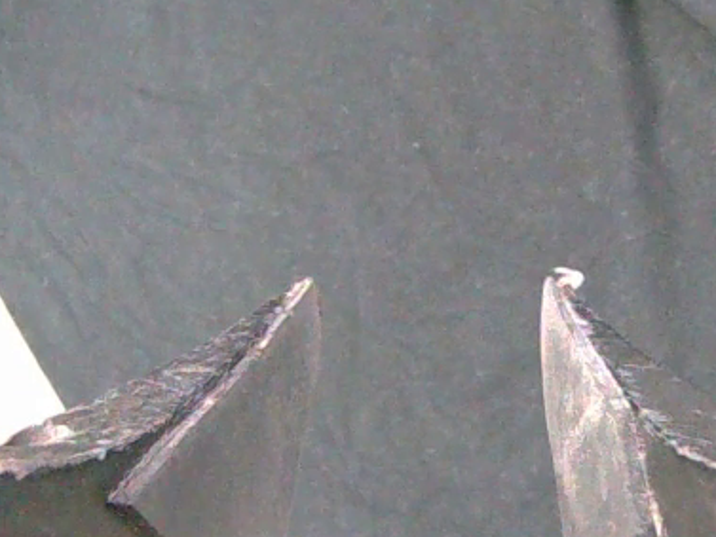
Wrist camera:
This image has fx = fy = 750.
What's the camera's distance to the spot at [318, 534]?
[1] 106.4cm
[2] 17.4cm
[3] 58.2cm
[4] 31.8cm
4
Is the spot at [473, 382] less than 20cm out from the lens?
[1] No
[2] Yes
1
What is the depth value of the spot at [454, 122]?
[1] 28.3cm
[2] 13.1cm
1
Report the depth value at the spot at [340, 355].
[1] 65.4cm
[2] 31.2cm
2
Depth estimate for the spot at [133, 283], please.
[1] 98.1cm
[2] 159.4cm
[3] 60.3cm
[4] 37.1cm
4
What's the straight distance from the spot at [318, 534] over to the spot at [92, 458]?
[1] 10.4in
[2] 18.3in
1
